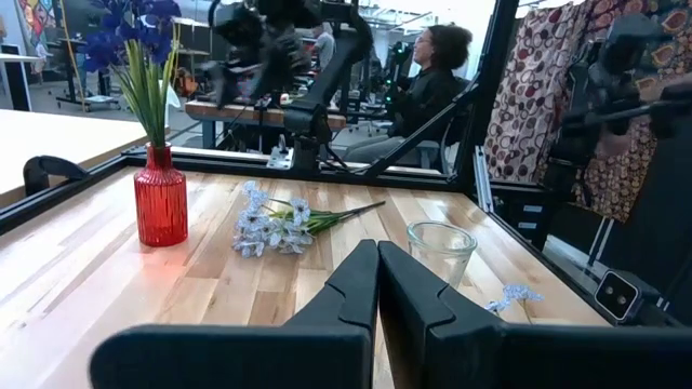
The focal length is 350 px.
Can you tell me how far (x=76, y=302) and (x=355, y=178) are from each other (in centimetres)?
53.9

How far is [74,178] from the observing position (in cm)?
57.4

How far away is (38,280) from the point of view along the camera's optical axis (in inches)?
14.17

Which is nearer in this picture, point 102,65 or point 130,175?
point 102,65

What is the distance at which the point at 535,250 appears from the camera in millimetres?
560

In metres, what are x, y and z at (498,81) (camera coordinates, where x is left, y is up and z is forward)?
(-0.316, 0.245, 0.732)

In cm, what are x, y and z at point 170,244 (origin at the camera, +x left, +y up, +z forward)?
(23.2, -6.1, 45.4)

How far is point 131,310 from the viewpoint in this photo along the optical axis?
33.7 centimetres

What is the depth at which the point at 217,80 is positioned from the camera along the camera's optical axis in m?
0.520

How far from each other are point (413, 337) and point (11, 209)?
0.605m

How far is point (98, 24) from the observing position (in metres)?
0.356

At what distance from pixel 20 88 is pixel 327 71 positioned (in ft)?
12.653

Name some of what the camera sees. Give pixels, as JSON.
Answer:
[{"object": "person", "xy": [426, 80]}]

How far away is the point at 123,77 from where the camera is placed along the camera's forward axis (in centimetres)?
37.1

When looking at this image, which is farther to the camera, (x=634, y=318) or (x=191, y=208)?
(x=191, y=208)

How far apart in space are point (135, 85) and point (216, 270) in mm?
224

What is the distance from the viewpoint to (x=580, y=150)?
81.5 cm

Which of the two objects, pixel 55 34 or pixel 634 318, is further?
pixel 55 34
